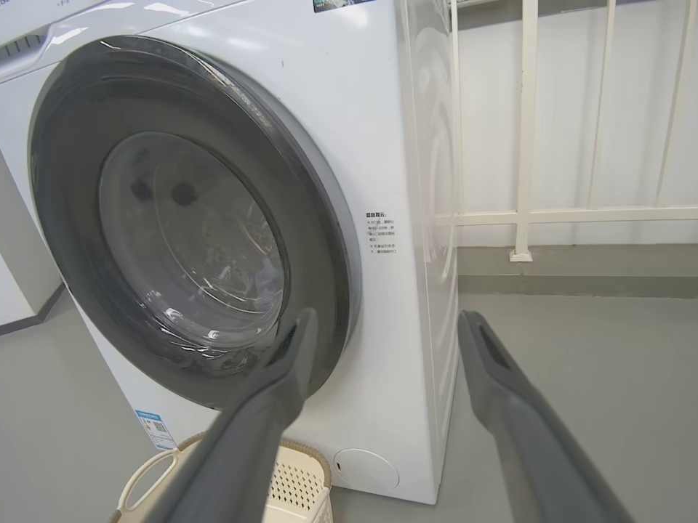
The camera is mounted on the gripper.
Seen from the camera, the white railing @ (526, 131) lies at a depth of 95.2 cm.
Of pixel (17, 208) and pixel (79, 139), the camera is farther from pixel (17, 208).
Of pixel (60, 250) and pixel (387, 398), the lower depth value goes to pixel (387, 398).
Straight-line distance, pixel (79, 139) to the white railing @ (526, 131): 98.8 cm.
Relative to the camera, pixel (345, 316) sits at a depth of 37.9 cm.
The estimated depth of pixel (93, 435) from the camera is 83.6 cm.
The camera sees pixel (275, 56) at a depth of 33.9 cm.
